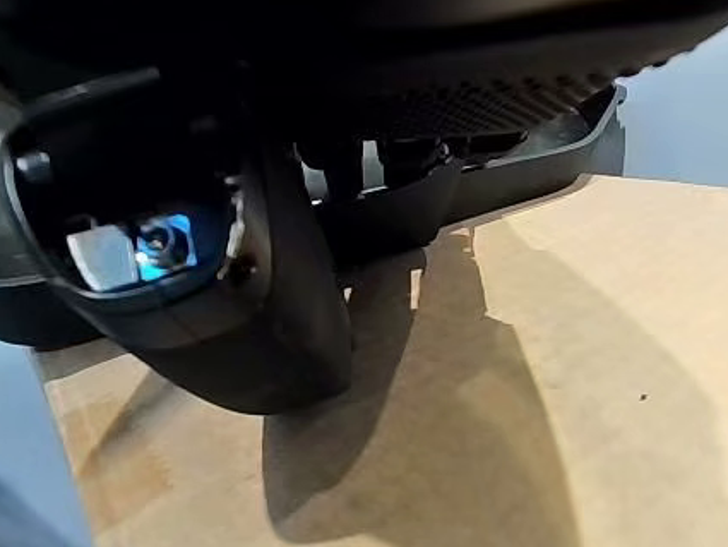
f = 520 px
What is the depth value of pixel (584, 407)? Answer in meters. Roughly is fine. 0.11
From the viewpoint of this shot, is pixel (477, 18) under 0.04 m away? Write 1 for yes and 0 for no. 0
